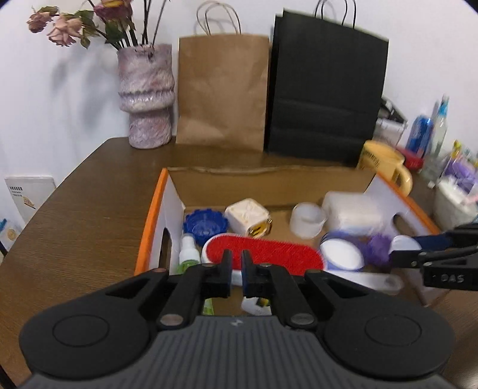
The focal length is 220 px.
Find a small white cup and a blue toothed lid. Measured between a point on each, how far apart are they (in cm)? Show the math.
Small white cup: at (308, 220), depth ≈ 27.4 cm
Blue toothed lid: at (205, 224), depth ≈ 25.8 cm
Difference in the image plane ≈ 12.8 cm
Depth difference = 27.4 − 25.8 = 1.6 cm
Distance = √(difference in the image plane² + depth difference²) = √(12.8² + 1.6²) = 12.9 cm
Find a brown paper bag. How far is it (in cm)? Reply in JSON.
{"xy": [221, 90], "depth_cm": 44.1}
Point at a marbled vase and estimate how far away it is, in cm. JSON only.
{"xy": [146, 96], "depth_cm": 39.5}
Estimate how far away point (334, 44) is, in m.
0.337
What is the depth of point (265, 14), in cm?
38.1
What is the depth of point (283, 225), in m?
0.296
